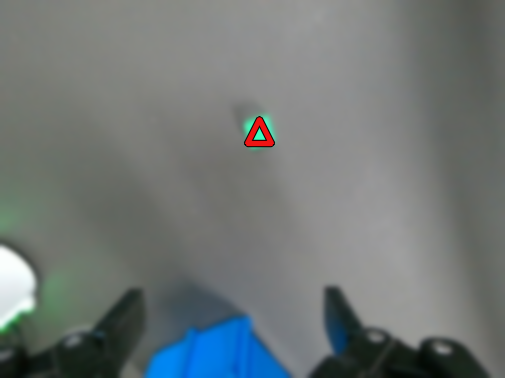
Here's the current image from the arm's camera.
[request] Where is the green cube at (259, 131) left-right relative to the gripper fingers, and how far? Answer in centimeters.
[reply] I'd say 1.6 cm right.
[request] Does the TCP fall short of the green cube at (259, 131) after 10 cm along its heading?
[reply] yes
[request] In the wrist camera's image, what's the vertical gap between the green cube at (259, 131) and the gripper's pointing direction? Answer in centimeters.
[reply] Approximately 12.4 cm up.
